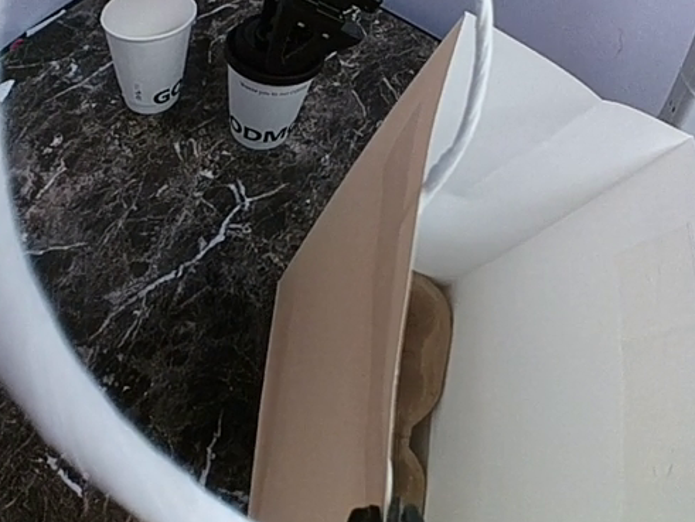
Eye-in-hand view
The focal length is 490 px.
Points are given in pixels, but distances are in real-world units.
How far are the spot at pixel x=422, y=45 and the spot at pixel x=167, y=299 from each other? Reply in plain English.
=> The Euclidean distance from the spot at pixel x=422, y=45 to the spot at pixel x=167, y=299 measures 479 mm.
Please report the distance between the lens and the spot at pixel x=159, y=350. Reply in plain English.
=> Looking through the camera, the spot at pixel x=159, y=350 is about 363 mm away.
Check which of the spot at pixel x=422, y=45 and the spot at pixel x=268, y=174 is farther from the camera. Reply in plain English.
=> Of the spot at pixel x=422, y=45 and the spot at pixel x=268, y=174, the one with the larger depth is the spot at pixel x=422, y=45.
How much further from the lens than the spot at pixel x=167, y=299 is the spot at pixel x=319, y=125? Reply in plain English.
=> Taking the spot at pixel x=167, y=299 as the reference, the spot at pixel x=319, y=125 is farther away by 125 mm.
Tell me the distance from the viewpoint to the spot at pixel x=105, y=225. Reply in plain English.
=> The scene depth at the spot at pixel x=105, y=225 is 395 mm.
Estimate the real-world distance between the spot at pixel x=159, y=350 and the spot at pixel x=319, y=125. Reply in plain English.
=> The distance separating the spot at pixel x=159, y=350 and the spot at pixel x=319, y=125 is roughly 286 mm.
